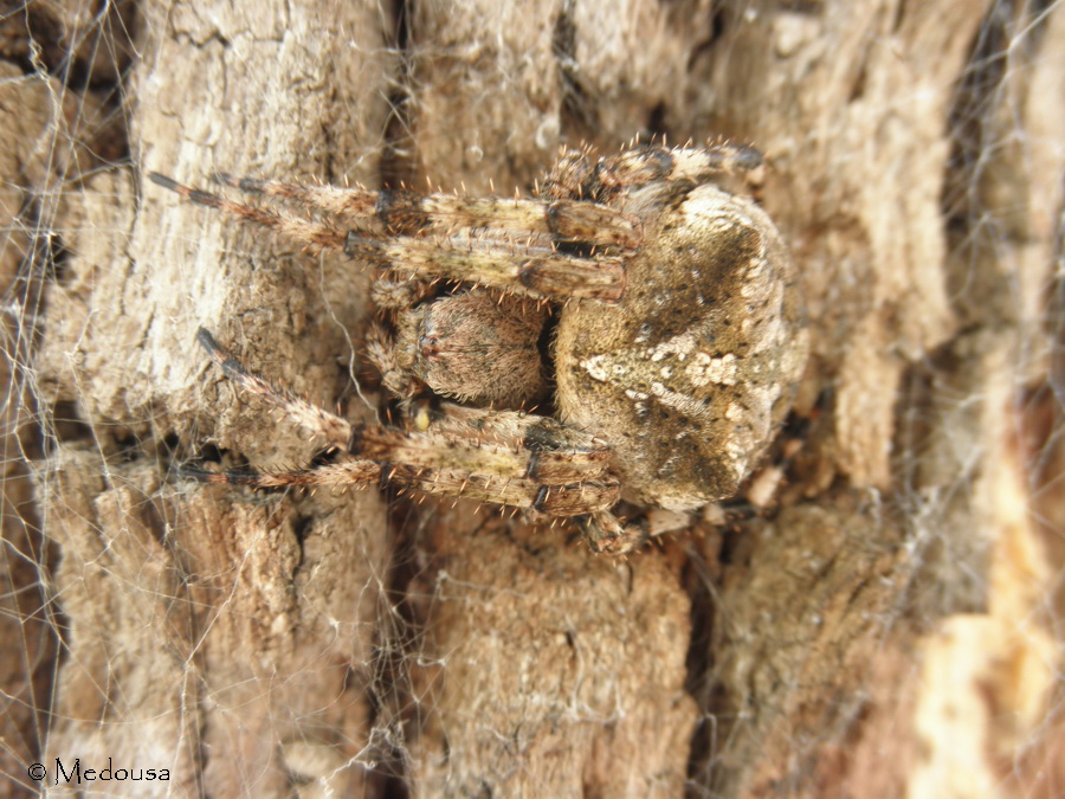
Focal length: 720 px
Checking: how far is the spider at (557, 333) from point (382, 645)? [inches]
That's roughly 0.7 inches.
camera to the spider distance pls
[inches]
Roughly 1.4 inches from the viewpoint.
Estimate how far from the lens point (473, 175) is. [inches]
About 1.4 inches from the camera.
Distance of point (382, 645) from the lens? [inches]
1.3 inches, roughly.
In this picture, how far from the camera is point (166, 684)? [inches]
Estimated at 1.2 inches.
I need to know: is point (904, 489) over 3 inches from the camera?
No.
